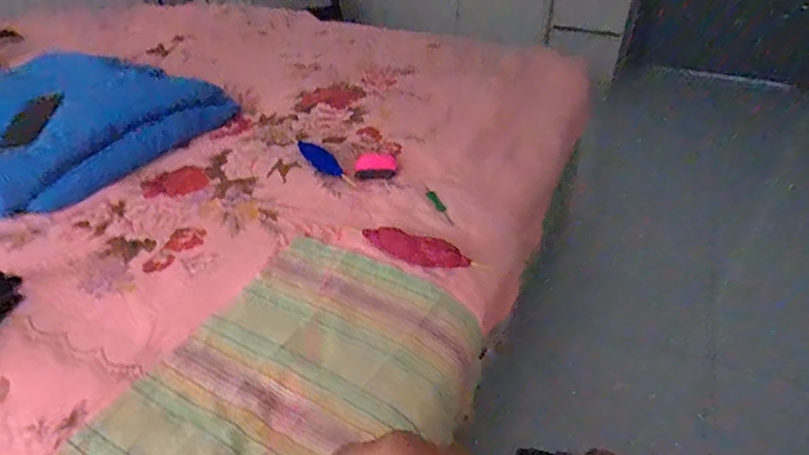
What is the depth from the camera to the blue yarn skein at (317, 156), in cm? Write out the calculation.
Opposite edges: (301, 140), (340, 176)
Actual size parallel to the image plane ~ 11.4 cm
Size in pixels = sqrt((340 - 301)**2 + (176 - 140)**2) = 53 px
Focal length ~ 500 px
Depth = focal length * actual size / size in pixels = 500 * 11.4 / 53 = 107.5 cm
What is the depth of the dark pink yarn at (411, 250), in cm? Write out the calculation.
Opposite edges: (362, 233), (472, 261)
Actual size parallel to the image plane ~ 17.8 cm
Size in pixels = sqrt((472 - 362)**2 + (261 - 233)**2) = 114 px
Depth = focal length * actual size / size in pixels = 500 * 17.8 / 114 = 78.1 cm
